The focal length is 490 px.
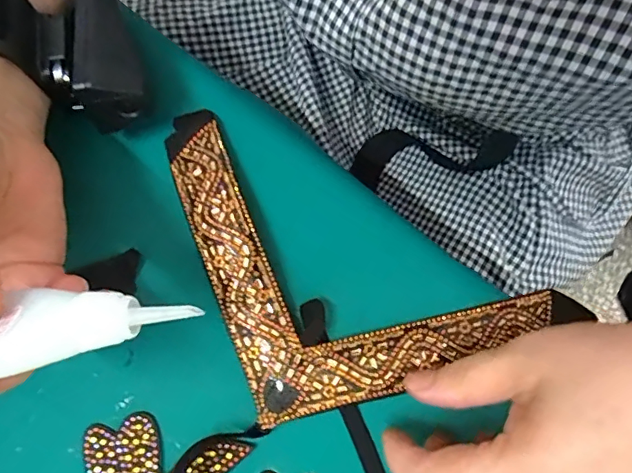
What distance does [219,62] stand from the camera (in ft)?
1.342

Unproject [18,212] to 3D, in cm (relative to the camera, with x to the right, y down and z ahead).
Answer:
(-11.8, -1.0, 19.5)

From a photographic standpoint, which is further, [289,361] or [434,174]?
[434,174]

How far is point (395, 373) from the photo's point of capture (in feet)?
0.742

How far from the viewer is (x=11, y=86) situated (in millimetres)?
206

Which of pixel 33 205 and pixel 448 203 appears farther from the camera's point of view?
pixel 448 203

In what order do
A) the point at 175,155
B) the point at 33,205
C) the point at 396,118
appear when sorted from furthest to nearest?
the point at 396,118 > the point at 175,155 > the point at 33,205

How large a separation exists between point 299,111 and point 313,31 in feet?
0.505

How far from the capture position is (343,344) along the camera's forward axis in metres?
0.230

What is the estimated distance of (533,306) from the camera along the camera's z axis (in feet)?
0.779

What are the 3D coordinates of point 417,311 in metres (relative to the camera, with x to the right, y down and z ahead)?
(0.049, 0.036, 0.239)

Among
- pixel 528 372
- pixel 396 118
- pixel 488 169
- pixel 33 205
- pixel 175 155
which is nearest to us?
pixel 528 372

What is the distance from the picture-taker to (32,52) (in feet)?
0.710

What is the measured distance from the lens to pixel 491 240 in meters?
0.380

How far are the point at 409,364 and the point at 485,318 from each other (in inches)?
1.68

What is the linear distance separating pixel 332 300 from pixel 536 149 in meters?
0.251

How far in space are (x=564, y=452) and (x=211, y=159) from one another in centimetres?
19.0

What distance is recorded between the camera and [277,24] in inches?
16.60

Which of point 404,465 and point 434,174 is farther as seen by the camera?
point 434,174

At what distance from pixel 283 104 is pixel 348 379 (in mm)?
278

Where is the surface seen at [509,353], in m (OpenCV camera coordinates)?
(0.075, 0.045, 0.190)

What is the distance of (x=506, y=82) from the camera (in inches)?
9.10
